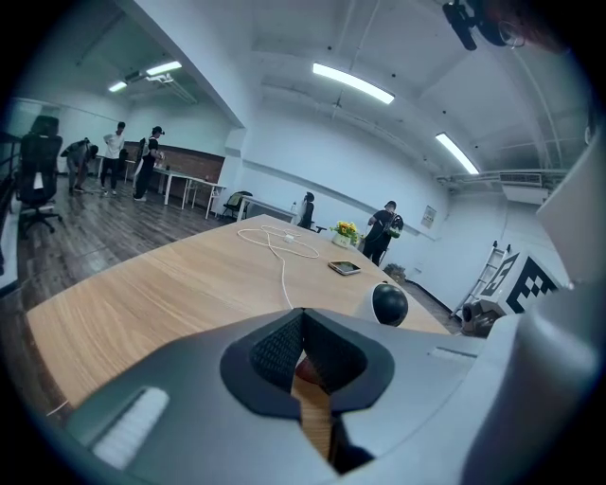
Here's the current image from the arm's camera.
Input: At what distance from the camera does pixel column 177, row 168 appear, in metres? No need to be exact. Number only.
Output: 2.84
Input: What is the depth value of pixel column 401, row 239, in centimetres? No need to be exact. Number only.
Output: 333
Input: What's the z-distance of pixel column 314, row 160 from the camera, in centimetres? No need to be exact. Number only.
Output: 288
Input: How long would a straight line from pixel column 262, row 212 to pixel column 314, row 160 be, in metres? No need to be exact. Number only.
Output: 1.65
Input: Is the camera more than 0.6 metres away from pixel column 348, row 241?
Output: yes
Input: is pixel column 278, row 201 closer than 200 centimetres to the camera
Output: no
